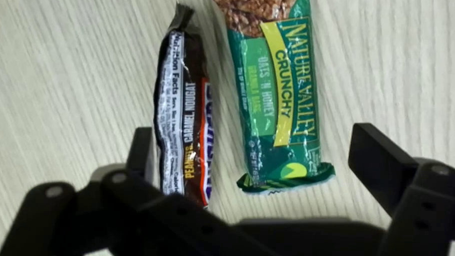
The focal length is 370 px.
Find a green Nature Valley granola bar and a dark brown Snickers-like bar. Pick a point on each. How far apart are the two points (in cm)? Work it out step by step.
Green Nature Valley granola bar: pixel (278, 88), depth ≈ 19.2 cm
Dark brown Snickers-like bar: pixel (182, 118), depth ≈ 20.2 cm
Gap across the image ≈ 5.3 cm
Depth gap = 20.2 - 19.2 = 1.0 cm
Distance = √(gap across the image² + depth gap²) = √(5.3² + 1.0²) = 5.4 cm
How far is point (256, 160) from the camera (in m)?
0.20
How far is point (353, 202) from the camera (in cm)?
22.7
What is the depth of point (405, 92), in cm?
20.9
